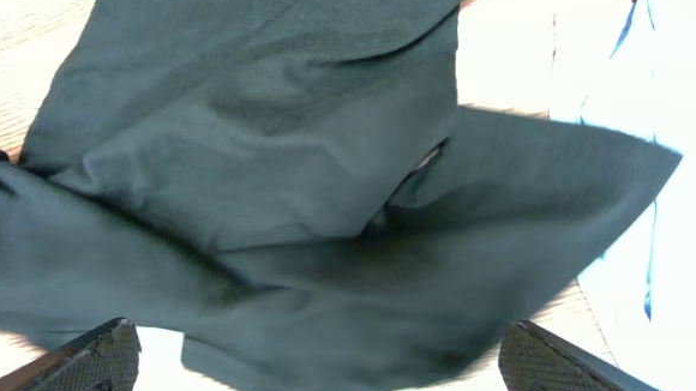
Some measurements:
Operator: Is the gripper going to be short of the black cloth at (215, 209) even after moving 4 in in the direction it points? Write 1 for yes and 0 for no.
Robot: 1
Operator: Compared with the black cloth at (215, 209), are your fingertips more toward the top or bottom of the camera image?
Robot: bottom
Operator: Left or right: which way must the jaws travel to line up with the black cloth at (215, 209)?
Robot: left
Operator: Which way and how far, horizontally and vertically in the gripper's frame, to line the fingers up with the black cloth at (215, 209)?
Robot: left 3.0 in and down 2.2 in
